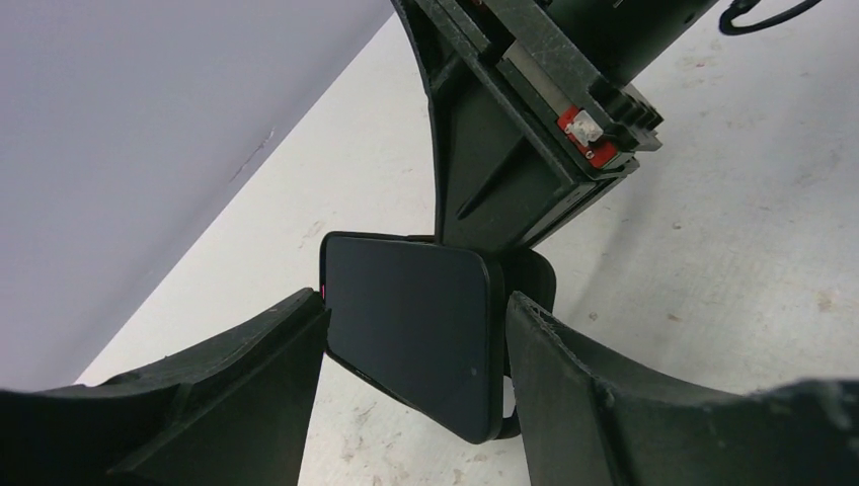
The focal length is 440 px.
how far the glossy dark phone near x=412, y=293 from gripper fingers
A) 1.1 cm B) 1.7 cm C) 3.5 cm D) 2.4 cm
C
